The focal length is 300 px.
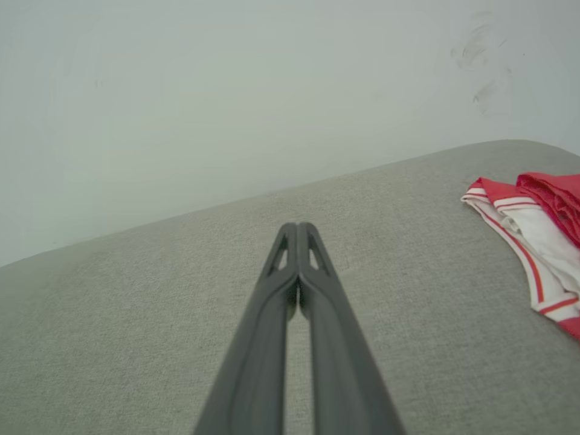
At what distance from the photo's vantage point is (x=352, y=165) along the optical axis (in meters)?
0.663

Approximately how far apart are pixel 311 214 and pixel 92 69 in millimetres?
567

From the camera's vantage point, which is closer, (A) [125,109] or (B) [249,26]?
(B) [249,26]

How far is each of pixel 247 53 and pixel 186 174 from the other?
0.987 ft

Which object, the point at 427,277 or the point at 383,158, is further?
the point at 383,158

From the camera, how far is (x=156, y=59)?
577 mm

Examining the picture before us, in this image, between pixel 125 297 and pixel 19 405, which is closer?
pixel 19 405

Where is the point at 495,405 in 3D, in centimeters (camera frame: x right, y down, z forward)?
(11.7, 10.7, 16.2)

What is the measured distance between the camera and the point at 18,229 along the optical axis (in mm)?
809

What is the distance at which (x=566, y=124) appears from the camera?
1.950 ft

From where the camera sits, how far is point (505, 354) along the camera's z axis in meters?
0.181

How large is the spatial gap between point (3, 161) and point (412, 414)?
98.1cm

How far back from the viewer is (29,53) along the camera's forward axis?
58.0 centimetres

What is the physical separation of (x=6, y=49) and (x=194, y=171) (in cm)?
44.8

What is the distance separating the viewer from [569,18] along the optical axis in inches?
19.77

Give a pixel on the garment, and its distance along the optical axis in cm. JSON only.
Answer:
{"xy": [573, 265], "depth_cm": 19.6}

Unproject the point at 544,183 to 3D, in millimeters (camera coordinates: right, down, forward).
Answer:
(226, -30, 253)

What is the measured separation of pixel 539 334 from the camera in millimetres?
184
